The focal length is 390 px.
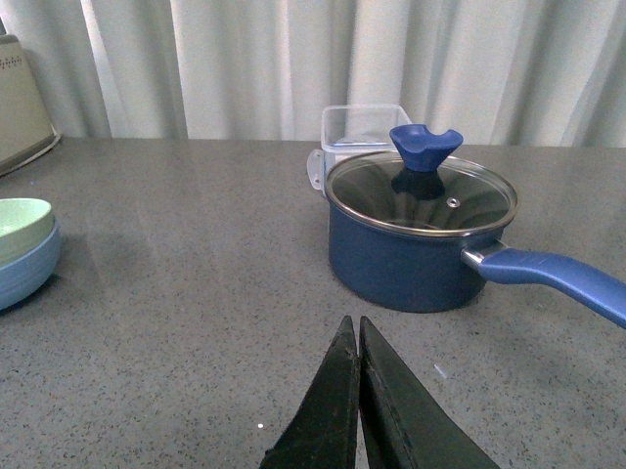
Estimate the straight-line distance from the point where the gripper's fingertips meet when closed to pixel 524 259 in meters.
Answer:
0.214

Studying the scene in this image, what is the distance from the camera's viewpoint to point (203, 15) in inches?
25.11

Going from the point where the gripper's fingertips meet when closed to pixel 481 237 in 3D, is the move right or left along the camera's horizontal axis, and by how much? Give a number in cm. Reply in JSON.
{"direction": "right", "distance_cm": 12.2}

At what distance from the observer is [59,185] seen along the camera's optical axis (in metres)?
0.582

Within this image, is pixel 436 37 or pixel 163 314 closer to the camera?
pixel 163 314

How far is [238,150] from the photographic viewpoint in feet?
2.313

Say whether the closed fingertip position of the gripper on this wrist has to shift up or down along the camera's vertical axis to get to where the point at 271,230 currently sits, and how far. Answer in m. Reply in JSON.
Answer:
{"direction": "up", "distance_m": 0.034}

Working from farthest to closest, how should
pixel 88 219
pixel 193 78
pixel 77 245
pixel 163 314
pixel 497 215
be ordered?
pixel 193 78
pixel 88 219
pixel 77 245
pixel 163 314
pixel 497 215

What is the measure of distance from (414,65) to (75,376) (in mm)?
664

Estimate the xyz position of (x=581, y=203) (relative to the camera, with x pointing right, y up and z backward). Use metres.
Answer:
(0.371, 0.049, -0.534)

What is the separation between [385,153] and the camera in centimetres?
42.1

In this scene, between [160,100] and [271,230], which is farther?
[160,100]

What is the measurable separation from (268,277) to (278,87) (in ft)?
1.471

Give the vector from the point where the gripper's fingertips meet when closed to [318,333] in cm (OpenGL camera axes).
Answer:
(-0.4, -5.7, -22.7)

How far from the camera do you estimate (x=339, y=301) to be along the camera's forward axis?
0.361 metres

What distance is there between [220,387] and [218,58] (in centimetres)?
58.9

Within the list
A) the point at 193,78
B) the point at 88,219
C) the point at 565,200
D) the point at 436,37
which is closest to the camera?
the point at 88,219

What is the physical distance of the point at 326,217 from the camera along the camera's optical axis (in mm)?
498

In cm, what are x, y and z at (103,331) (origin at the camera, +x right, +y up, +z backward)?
(-17.8, -7.8, -32.8)

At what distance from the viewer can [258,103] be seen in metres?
0.730

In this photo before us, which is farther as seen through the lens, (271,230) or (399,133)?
(271,230)

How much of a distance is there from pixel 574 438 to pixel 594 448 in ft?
0.035

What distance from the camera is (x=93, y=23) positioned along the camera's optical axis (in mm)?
640

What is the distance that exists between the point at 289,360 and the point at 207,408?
0.225 ft

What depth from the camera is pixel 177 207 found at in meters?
0.521

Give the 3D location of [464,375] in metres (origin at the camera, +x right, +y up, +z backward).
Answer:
(0.113, -0.103, -0.292)

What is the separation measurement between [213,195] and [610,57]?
70.0 centimetres
